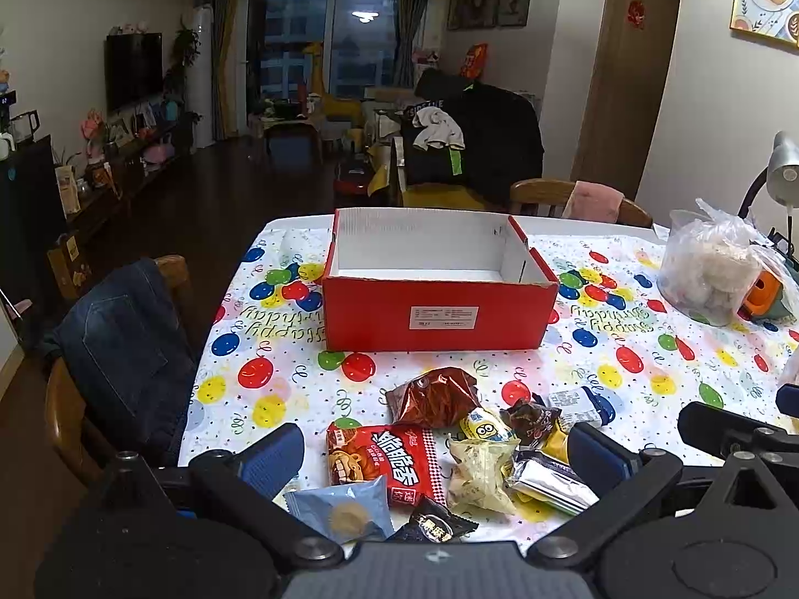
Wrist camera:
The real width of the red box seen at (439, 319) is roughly 0.28 metres.
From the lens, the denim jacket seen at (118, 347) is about 0.48 metres away.
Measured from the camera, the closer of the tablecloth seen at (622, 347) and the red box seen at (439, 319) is the red box.
